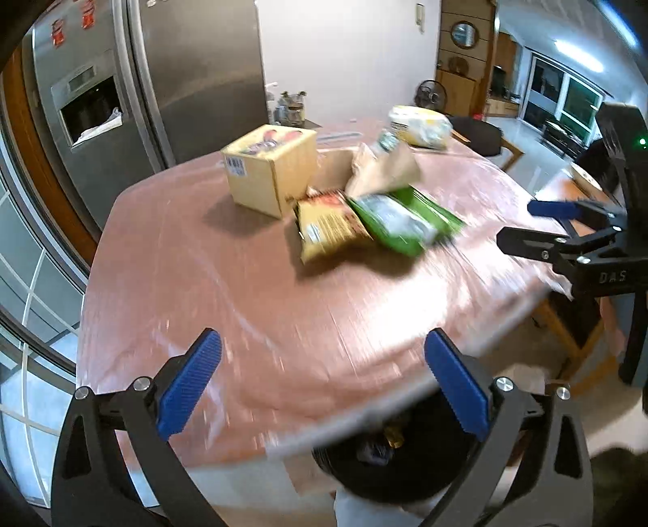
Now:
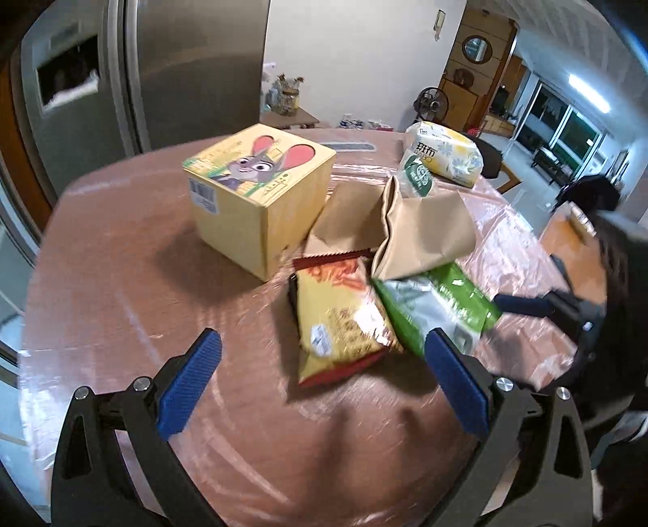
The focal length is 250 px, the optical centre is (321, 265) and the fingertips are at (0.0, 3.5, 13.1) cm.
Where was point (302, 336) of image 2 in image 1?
[301, 232]
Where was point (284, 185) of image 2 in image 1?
[284, 150]
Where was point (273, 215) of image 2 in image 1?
[279, 166]
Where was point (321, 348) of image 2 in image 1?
[313, 236]
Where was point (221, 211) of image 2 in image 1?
[248, 172]
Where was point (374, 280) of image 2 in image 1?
[348, 199]
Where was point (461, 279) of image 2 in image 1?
[420, 198]
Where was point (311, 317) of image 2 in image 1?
[306, 222]
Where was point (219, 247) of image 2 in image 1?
[248, 204]
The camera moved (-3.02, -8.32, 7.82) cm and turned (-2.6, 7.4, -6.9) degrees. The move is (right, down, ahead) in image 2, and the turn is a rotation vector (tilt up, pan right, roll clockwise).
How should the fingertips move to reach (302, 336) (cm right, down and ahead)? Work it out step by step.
Same point in image 1: (301, 232)
Lens distortion: small
Corrected for the turn = (301, 232) rotated by (2.6, -7.4, 6.9) degrees = (273, 215)
Shift in y = 215 − 336 = -121 px
Pixels from centre = 215 − 265 = -50 px
Depth = (focal length × move down − pixels from centre × move ahead) / shift = (250 × (-8.32) − (-50) × 7.82) / (-121) = (-2080 − (-391)) / (-121) = -1689 / (-121) = 14.0 cm
Right of the camera = (x − centre x) × depth / focal length = (302 − 321) × 14.0 / 250 = -1.1 cm
Down from the camera = (y − centre y) × depth / focal length = (336 − 265) × 14.0 / 250 = 4.0 cm
Offset = (right, down, depth) − fingertips = (-1.1, 4.0, 14.0) − (0.0, 3.5, 13.1) = (-1.1, 0.5, 0.9) cm
Between the fingers? maybe
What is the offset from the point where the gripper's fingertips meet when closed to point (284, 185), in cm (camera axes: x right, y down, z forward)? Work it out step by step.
Same point in image 1: (284, 150)
Lens distortion: too large to triangulate
Depth by eye ≈ 13.6 cm
Right of the camera ≈ -2.1 cm
Down from the camera ≈ -4.5 cm
Offset = (right, down, depth) − fingertips = (-2.1, -4.5, 13.6) − (0.0, 3.5, 13.1) = (-2.1, -8.0, 0.5) cm
Between the fingers? no
